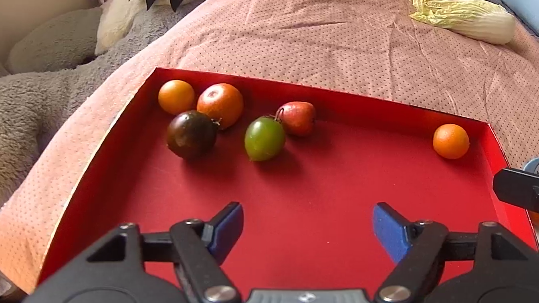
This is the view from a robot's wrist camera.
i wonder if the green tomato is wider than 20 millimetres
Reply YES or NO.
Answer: YES
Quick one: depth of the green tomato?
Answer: 218 millimetres
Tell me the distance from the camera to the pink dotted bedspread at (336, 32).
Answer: 391 millimetres
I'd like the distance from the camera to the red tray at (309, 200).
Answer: 216 millimetres
